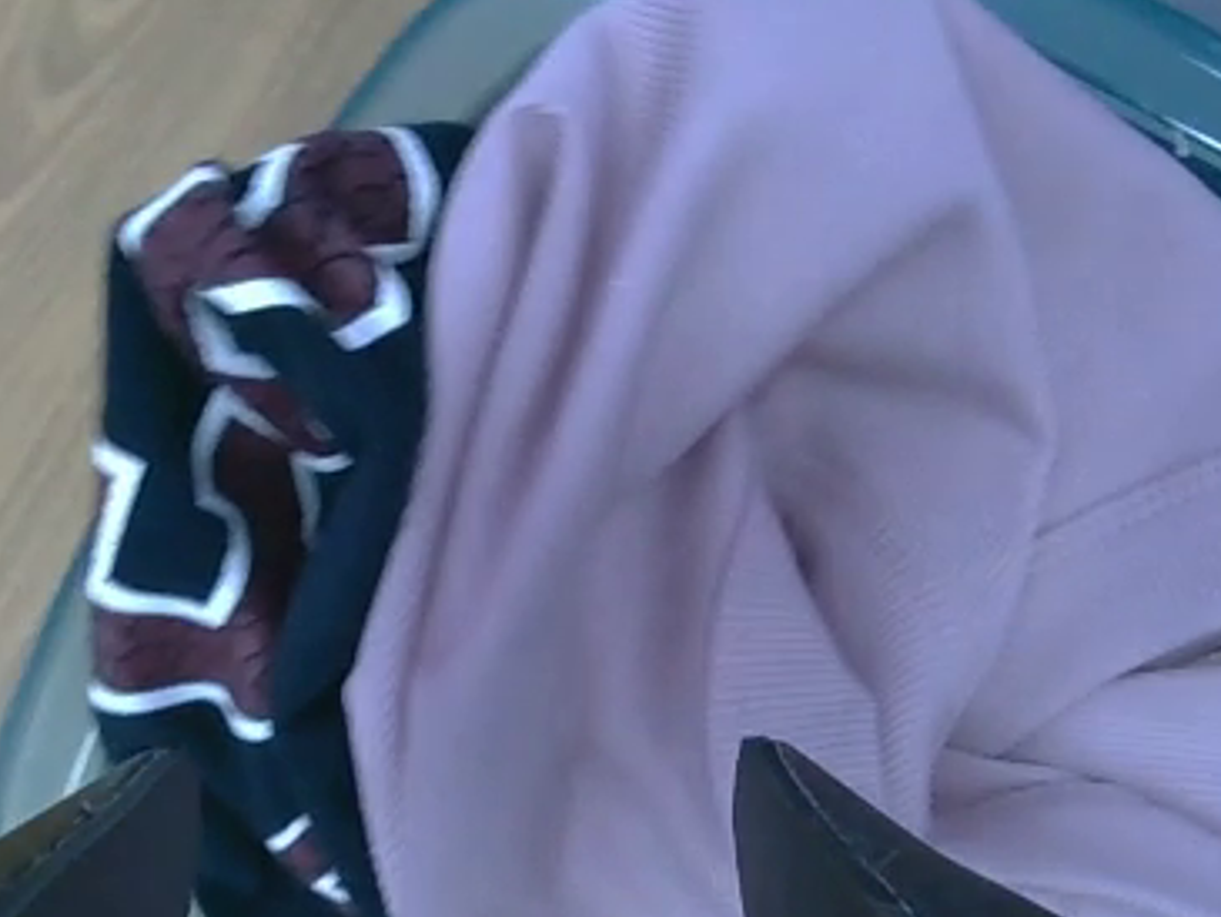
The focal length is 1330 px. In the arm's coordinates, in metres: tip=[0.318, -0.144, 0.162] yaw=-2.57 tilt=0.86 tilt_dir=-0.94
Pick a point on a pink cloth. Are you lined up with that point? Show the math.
Pink cloth: at (884, 430)
Going straight down, the gripper lands at: (495, 736)
Offset right in the image ≈ 0.058 m
Offset up in the image ≈ 0.045 m
Image right, in the arm's axes = (cos(yaw), sin(yaw)) = (cos(-2.57), sin(-2.57)) = (-0.841, -0.541)
Image up, in the arm's axes = (-sin(yaw), cos(yaw)) = (0.541, -0.841)
Move = offset right × image right + offset up × image up = 0.058 × (-0.841, -0.541) + 0.045 × (0.541, -0.841) = (-0.024, -0.069) m
Goal = tip + move = (0.318, -0.144) + (-0.024, -0.069) = (0.294, -0.213) m
Length of the move = √((-0.024)² + (-0.069)²) = 0.073 m
Lined up (within 0.02 m)? 0.073 ≥ 0.02, so no
